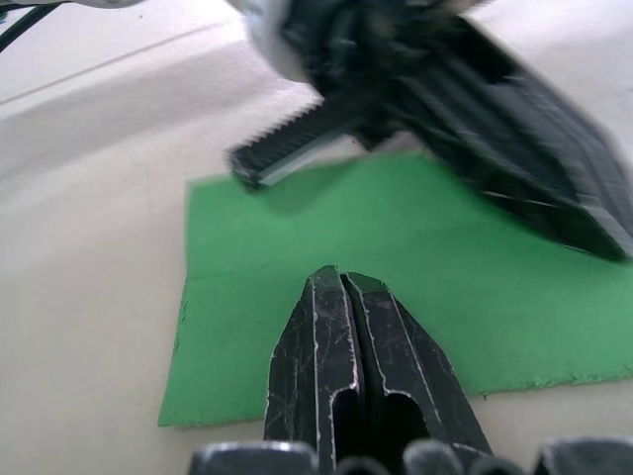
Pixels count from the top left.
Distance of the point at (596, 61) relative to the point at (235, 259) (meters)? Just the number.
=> 0.153
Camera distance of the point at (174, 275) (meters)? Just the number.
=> 0.123
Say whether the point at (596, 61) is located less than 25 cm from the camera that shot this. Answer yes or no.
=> yes
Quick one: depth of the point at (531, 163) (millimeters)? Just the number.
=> 91
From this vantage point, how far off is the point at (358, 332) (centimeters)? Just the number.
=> 6.9
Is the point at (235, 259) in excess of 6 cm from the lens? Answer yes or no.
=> yes
